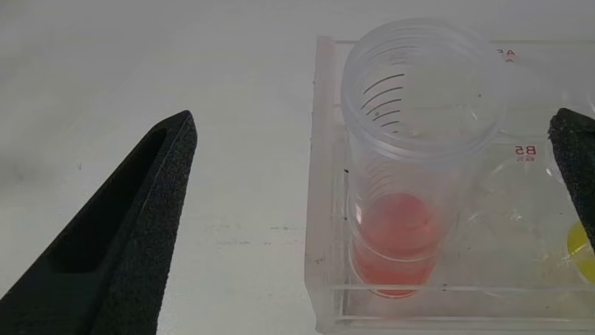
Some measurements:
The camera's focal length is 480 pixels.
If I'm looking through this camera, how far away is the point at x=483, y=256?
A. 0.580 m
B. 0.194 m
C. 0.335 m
B
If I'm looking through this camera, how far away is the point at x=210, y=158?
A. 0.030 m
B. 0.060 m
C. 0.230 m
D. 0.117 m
C
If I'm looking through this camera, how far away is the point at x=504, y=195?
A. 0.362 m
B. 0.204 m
B
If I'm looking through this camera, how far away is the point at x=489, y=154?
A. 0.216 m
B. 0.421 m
A
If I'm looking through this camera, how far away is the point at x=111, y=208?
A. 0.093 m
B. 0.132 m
A
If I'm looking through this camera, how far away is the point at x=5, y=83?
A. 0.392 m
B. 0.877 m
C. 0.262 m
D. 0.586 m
C
